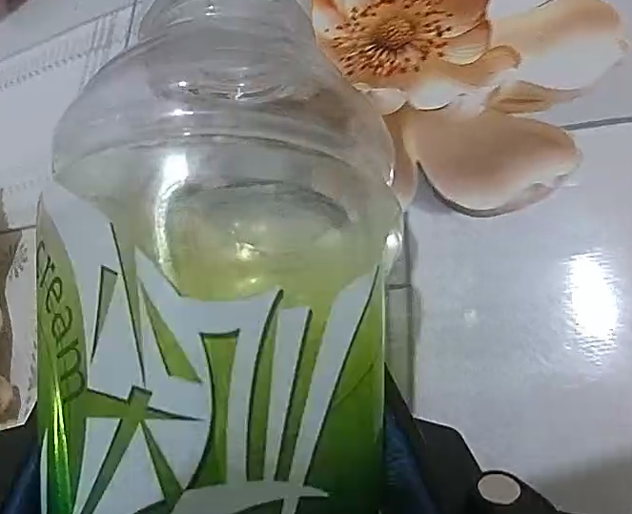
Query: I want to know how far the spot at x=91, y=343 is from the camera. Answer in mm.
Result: 76 mm
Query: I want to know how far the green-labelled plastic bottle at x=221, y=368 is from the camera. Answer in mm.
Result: 75 mm
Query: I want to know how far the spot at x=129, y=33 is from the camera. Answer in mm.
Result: 211 mm
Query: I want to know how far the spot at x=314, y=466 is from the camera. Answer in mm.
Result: 76 mm
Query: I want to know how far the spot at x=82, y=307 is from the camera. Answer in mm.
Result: 78 mm
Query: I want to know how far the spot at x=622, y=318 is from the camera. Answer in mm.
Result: 118 mm
